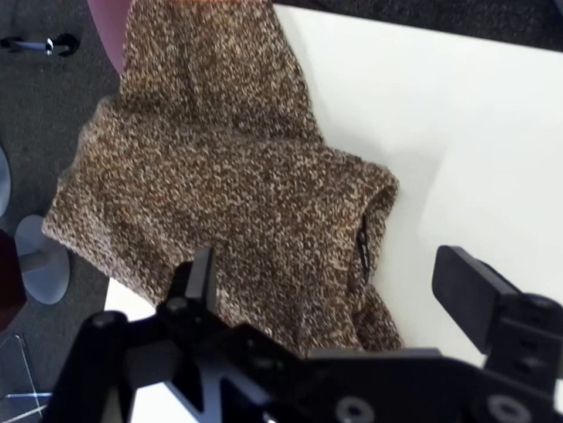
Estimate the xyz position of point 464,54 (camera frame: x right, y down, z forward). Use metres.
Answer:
(0.142, -0.123, 0.331)

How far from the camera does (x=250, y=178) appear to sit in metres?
0.361

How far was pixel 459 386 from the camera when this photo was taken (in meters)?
0.081

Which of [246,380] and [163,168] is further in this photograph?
[163,168]

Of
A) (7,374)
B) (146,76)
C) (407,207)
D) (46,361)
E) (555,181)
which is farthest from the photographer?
(7,374)

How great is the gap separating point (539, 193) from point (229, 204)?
244 mm

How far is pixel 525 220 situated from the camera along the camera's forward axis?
32.8 centimetres

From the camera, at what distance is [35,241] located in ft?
6.216

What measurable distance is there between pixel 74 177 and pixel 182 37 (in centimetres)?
18.9

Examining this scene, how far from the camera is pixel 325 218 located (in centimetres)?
34.8

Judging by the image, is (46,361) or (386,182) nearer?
(386,182)

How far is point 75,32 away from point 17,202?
93.5 centimetres

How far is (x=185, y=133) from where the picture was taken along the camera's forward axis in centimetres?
37.6

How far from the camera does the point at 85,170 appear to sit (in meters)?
0.410

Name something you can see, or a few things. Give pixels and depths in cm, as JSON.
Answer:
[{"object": "chair", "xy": [111, 29], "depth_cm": 86.8}, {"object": "clothing", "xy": [220, 194], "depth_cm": 35.9}]

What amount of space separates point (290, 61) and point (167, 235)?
7.86 inches

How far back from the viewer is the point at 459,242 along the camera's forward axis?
1.148 ft

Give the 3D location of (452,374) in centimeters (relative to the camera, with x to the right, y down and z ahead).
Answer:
(3.4, 3.2, 8.4)
